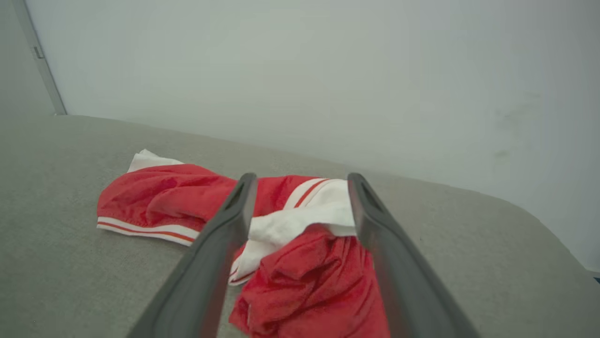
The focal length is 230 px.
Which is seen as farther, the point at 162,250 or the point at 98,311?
the point at 162,250

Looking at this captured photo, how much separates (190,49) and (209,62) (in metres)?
0.06

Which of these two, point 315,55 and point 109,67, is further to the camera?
point 109,67

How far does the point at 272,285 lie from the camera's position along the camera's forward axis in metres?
0.16

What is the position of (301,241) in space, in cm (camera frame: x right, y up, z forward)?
(0.2, -5.3, 16.1)

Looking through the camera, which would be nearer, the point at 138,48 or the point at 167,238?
the point at 167,238

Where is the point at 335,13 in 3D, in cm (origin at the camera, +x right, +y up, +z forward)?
(8.0, 33.1, 49.0)

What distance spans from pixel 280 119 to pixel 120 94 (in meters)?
0.53

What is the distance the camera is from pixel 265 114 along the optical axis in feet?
2.05

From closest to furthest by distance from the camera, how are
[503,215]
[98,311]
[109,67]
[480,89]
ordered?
[98,311], [503,215], [480,89], [109,67]

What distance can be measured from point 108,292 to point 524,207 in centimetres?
86.1

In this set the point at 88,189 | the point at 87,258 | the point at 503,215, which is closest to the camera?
the point at 87,258

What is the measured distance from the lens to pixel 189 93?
64.6 cm

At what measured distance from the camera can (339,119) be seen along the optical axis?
0.59 meters

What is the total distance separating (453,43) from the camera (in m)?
0.47

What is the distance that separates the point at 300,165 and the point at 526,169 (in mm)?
565

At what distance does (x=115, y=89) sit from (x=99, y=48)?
119 millimetres

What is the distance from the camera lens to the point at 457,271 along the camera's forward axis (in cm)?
25.3

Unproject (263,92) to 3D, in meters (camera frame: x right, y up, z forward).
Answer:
(-0.093, 0.194, 0.599)

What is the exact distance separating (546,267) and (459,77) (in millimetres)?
392

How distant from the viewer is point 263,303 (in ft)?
0.52

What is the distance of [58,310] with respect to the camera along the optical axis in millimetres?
181

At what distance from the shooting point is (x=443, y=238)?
300 mm
